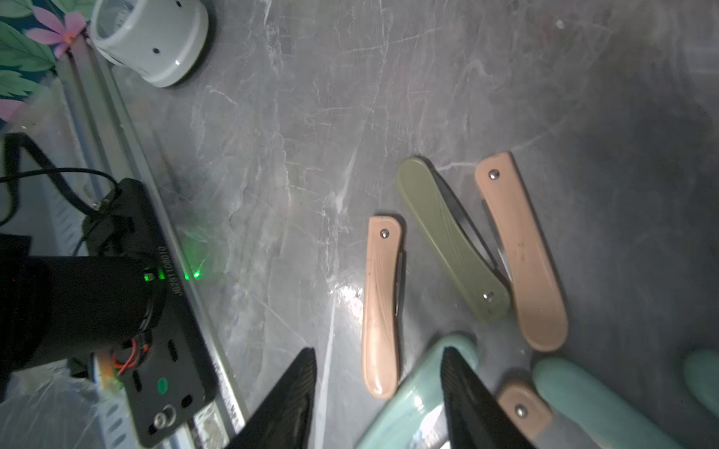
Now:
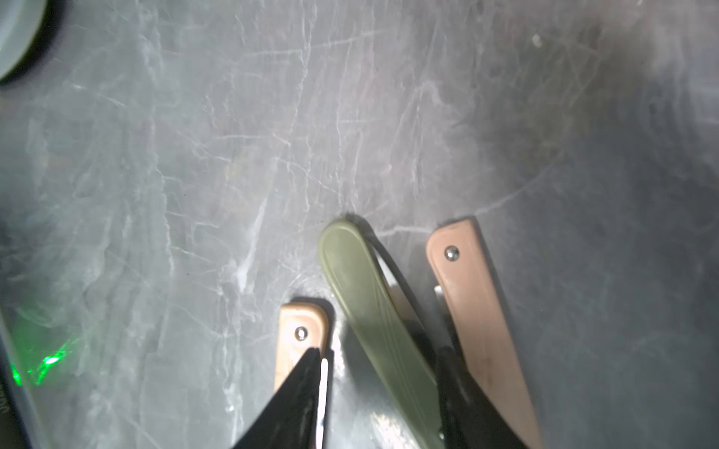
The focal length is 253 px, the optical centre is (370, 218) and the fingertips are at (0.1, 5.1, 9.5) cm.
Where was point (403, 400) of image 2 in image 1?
[458, 276]
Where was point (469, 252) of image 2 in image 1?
[507, 173]
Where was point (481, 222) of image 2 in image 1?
[516, 156]
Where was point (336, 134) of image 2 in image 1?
[407, 102]
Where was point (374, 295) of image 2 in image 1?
[437, 205]
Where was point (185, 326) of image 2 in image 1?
[299, 238]
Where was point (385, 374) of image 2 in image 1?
[445, 255]
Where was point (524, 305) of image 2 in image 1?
[549, 213]
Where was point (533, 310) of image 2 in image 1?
[556, 216]
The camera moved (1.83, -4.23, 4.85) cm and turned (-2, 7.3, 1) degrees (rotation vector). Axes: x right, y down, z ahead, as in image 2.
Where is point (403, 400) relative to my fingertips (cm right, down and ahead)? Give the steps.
Match in image 1: (458, 276)
Lens distortion: small
Without the rotation = (458, 276) rotated by (2, -7.3, -1) degrees = (424, 264)
Disparity in y = 264 - 400 = -136 px
Pixels from centre = 264 - 218 = 46 px
Depth = (focal length * move down - pixels from centre * move ahead) / disparity = (253 * (-4.23) - 46 * 4.85) / (-136) = (-1070.19 - 223.1) / (-136) = -1293.29 / (-136) = 9.5 cm
Right of the camera ~ 1.2 cm
Down from the camera ~ 6.4 cm
Offset = (right, down, depth) - fingertips = (1.2, 6.4, 9.5) - (0.1, 5.1, 9.5) = (1.1, 1.3, 0.0) cm
Between the fingers? maybe
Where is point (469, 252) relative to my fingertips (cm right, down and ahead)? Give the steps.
Match in image 1: (507, 173)
Lens distortion: small
Without the rotation = (507, 173) rotated by (2, -7.3, -1) degrees = (468, 165)
Disparity in y = 165 - 252 = -87 px
Pixels from centre = 165 - 218 = -53 px
Depth = (focal length * move down - pixels from centre * move ahead) / disparity = (253 * (-4.23) - (-53) * 4.85) / (-87) = (-1070.19 - (-257.05)) / (-87) = -813.14 / (-87) = 9.3 cm
Right of the camera ~ 3.7 cm
Down from the camera ~ 1.1 cm
Offset = (right, down, depth) - fingertips = (3.7, 1.1, 9.3) - (0.1, 5.1, 9.5) = (3.6, -4.0, -0.2) cm
Between the fingers? no
